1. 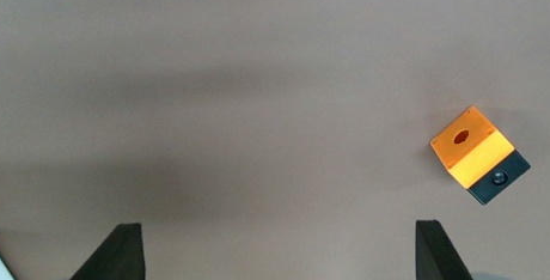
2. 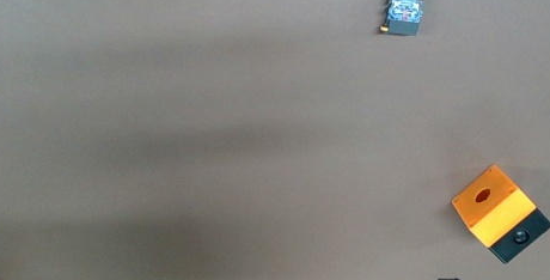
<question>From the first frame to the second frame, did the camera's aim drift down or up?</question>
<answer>up</answer>
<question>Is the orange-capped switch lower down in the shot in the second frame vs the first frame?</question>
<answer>yes</answer>
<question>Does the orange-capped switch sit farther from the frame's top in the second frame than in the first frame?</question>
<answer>yes</answer>
